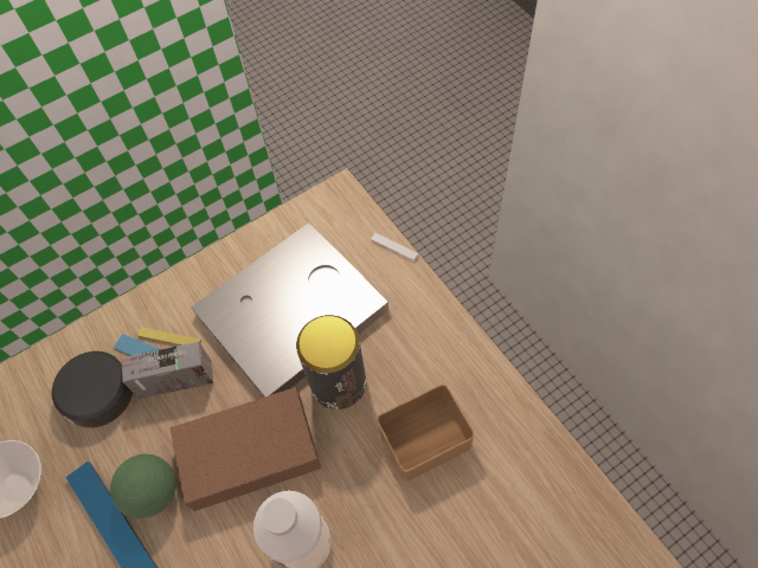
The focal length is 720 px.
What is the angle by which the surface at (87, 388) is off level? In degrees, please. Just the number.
0
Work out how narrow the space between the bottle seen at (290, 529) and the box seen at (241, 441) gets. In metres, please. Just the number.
0.037
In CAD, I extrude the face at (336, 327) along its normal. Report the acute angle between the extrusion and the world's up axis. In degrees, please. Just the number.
0
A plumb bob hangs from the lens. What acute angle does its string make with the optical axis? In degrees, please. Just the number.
29
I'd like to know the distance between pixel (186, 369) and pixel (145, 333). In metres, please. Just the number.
0.111
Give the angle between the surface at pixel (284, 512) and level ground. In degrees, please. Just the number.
0
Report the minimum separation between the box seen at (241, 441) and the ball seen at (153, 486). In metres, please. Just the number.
0.006
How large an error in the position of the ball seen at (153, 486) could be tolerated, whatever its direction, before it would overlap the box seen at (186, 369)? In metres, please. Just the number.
0.081
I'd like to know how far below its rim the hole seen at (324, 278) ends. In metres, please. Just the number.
0.006
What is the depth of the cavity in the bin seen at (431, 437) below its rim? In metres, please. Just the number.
0.041
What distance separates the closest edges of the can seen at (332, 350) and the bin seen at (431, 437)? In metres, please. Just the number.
0.039
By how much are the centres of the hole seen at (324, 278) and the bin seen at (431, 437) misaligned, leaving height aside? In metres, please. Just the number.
0.229
